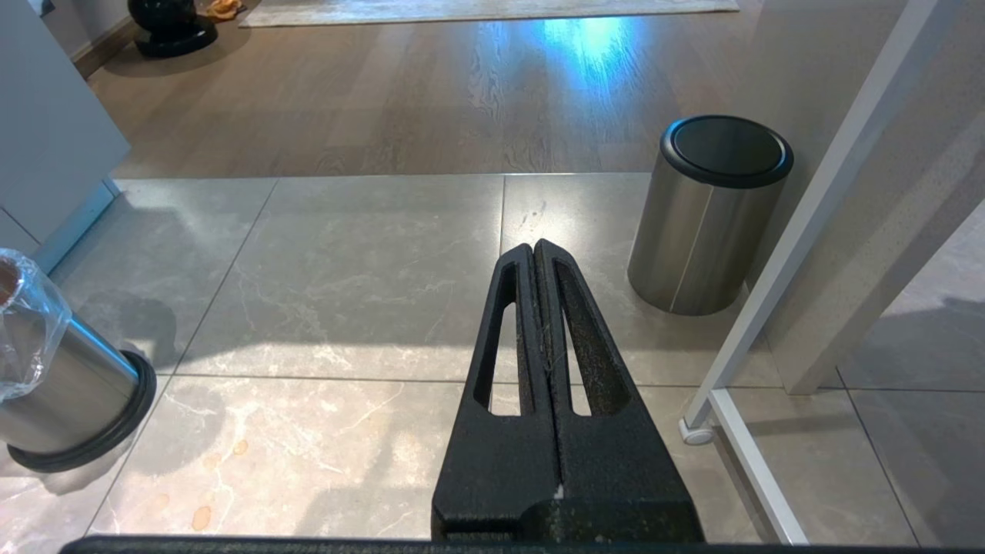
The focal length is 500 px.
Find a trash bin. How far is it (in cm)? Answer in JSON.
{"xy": [77, 385], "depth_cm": 74.8}
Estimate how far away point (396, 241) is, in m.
1.10
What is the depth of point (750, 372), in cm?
84.7
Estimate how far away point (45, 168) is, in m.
1.01
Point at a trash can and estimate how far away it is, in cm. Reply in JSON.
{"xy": [726, 158], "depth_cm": 78.0}
